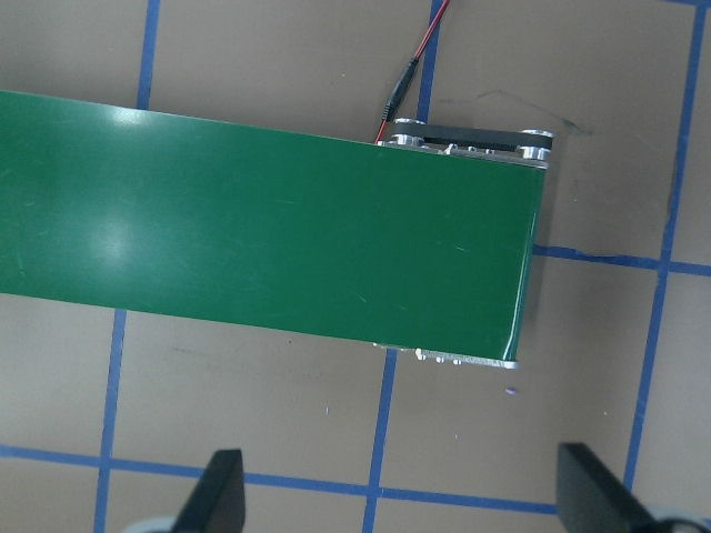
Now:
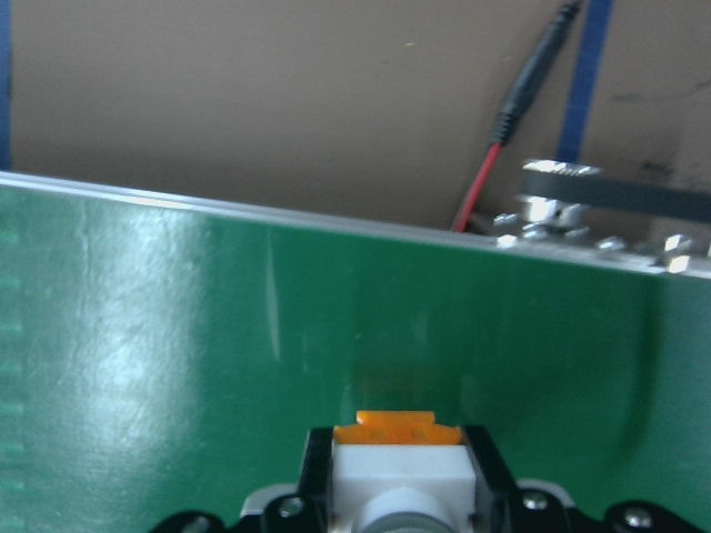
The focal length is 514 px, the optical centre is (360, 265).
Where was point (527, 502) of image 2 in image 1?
on the gripper
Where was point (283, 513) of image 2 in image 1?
on the gripper
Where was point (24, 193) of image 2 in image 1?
[179, 121]
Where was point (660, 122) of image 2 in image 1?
[462, 112]
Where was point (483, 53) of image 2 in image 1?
[377, 79]
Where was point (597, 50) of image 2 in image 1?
[430, 79]
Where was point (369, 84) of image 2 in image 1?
[324, 93]
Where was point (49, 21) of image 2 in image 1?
[171, 61]
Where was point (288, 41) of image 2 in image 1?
[285, 73]
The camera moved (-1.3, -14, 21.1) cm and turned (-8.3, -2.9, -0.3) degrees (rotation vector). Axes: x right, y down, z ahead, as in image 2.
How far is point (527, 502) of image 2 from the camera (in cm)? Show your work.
Same point in image 1: it moves with the camera, so can't triangulate
Depth by eye ≈ 11.1 cm
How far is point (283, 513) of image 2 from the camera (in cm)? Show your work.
Same point in image 1: it moves with the camera, so can't triangulate
Depth by eye ≈ 10.9 cm
